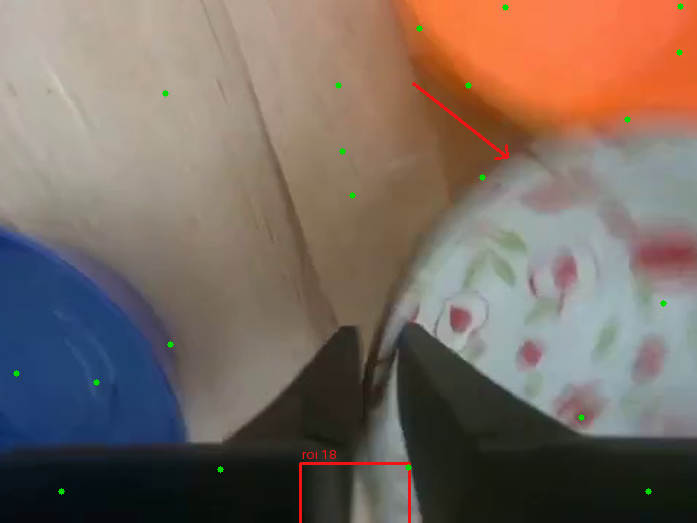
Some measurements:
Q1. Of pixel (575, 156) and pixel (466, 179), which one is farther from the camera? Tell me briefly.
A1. It would be pixel (466, 179).

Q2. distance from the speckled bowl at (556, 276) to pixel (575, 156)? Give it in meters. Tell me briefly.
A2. Close to 0.034 metres.

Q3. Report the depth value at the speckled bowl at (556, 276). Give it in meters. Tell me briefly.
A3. Close to 0.136 metres.

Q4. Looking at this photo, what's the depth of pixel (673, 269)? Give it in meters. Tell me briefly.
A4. Roughly 0.139 metres from the viewpoint.

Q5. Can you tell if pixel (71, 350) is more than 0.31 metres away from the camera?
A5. Nope.

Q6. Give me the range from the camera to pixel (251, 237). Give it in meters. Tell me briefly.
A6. 0.143 metres.

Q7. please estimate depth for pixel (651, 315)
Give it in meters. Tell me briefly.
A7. Around 0.144 metres.

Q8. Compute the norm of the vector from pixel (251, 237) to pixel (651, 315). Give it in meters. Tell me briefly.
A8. Just about 0.123 metres.

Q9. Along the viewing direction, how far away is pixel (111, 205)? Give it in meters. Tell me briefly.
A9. The camera is 0.137 metres from pixel (111, 205).

